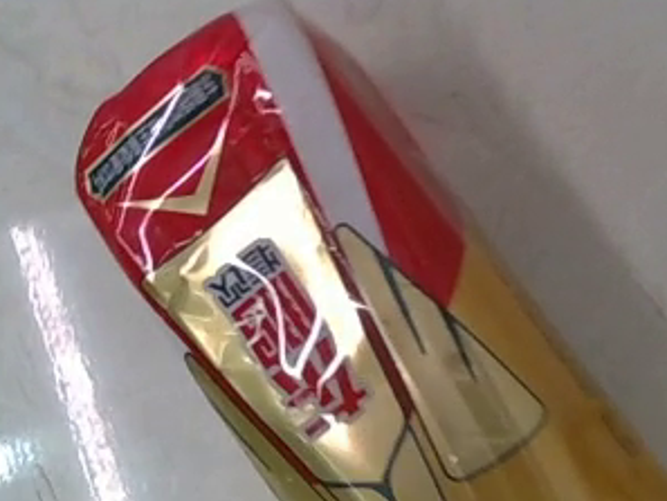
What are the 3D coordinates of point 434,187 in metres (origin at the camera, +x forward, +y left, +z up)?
(0.177, -0.020, 0.013)

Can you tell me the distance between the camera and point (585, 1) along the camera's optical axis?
0.23 metres

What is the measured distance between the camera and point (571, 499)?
0.15 metres

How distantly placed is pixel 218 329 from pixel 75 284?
3.45 inches

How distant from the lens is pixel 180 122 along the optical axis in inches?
6.88

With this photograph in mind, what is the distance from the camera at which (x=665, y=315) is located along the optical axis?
212 mm

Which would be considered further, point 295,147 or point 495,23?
point 495,23

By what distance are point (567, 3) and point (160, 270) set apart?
0.13 meters

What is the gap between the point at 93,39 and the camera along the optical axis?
0.26 m

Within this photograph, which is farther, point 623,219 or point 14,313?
point 14,313

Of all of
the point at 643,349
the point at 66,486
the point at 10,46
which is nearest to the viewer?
the point at 643,349

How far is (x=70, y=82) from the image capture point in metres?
0.26

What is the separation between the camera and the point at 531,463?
0.15 m

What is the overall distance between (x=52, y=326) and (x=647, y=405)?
0.508 feet

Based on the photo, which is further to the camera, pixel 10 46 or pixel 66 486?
pixel 10 46

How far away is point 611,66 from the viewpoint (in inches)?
8.89

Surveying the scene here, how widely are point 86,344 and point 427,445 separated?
0.12 meters

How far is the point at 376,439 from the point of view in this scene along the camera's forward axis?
15.8 centimetres

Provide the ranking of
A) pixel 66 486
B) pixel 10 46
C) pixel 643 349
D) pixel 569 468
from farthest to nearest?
pixel 10 46
pixel 66 486
pixel 643 349
pixel 569 468

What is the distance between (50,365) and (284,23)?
11.9cm

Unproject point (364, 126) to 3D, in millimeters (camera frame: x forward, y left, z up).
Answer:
(171, -6, 24)

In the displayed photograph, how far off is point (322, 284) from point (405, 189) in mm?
24

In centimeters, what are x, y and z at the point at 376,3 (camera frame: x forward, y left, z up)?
(24.2, -1.2, 6.9)
